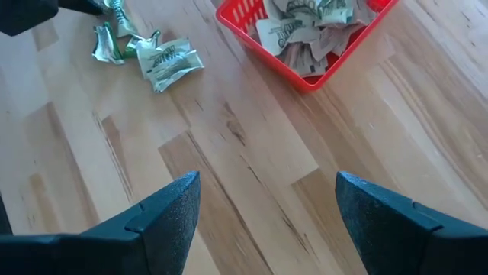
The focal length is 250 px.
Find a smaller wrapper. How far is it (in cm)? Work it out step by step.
Location: (105, 53)
Endpoints: (93, 51), (116, 42)
Span in pixels = sqrt((116 - 93)^2 + (51 - 42)^2) = 25 px
Actual span ≈ 2.8 cm
Distance = focal length * actual span / span in pixels = 250 * 2.8 / 25 = 28.0 cm
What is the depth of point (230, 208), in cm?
24.4
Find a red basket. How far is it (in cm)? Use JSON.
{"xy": [239, 12], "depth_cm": 23.4}
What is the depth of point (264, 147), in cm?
25.0
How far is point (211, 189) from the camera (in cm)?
25.0
